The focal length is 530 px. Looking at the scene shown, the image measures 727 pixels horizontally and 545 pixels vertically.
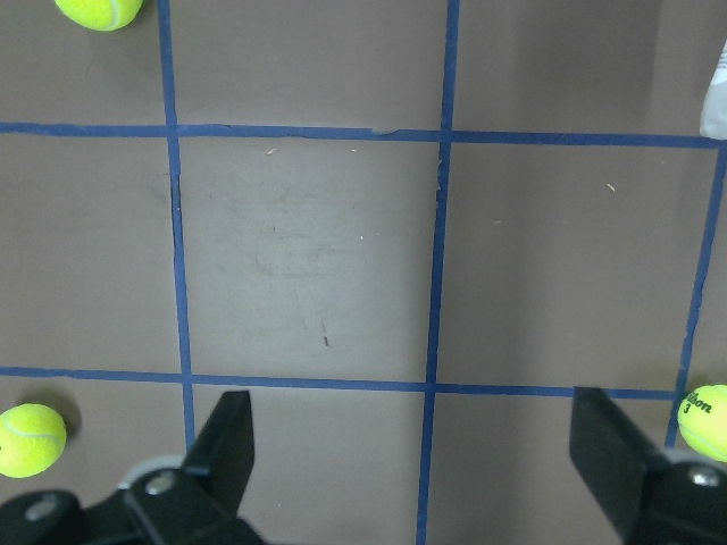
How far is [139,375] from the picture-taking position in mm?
526

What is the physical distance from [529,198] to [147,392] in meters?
0.413

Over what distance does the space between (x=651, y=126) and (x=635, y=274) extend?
130 millimetres

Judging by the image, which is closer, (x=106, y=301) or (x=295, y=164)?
(x=295, y=164)

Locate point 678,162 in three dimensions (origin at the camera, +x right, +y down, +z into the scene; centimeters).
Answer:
(26.5, -9.3, 45.9)

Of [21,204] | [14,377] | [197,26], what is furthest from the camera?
[14,377]

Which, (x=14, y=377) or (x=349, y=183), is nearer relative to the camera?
(x=349, y=183)

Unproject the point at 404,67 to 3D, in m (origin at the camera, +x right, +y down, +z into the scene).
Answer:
(0.027, -0.171, 0.447)

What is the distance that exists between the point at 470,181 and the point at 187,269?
0.272m

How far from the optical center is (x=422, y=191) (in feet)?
1.549

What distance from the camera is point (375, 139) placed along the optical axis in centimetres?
46.2

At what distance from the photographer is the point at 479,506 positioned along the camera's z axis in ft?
1.806

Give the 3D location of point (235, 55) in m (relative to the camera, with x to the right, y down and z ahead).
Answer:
(-0.116, -0.182, 0.449)

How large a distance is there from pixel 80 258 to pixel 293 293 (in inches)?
7.98

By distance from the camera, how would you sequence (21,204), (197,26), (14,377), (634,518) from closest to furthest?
(634,518) < (197,26) < (21,204) < (14,377)

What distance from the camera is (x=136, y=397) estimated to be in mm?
532

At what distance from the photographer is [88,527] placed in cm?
9.5

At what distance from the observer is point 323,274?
1.621 ft

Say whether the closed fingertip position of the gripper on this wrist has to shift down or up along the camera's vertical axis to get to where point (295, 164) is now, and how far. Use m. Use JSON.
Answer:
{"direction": "up", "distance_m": 0.132}

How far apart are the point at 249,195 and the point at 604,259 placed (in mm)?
327

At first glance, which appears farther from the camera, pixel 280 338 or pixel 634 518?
pixel 280 338

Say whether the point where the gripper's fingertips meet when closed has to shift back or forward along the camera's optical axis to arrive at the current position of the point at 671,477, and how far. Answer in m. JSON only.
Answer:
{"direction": "back", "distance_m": 0.058}

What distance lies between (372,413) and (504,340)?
0.149 metres

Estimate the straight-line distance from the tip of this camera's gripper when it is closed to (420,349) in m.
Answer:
0.354

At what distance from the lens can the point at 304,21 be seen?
44.0cm

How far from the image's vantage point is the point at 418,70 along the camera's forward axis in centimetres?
44.7

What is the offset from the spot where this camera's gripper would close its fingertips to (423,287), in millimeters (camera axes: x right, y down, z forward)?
(35, -22, 335)
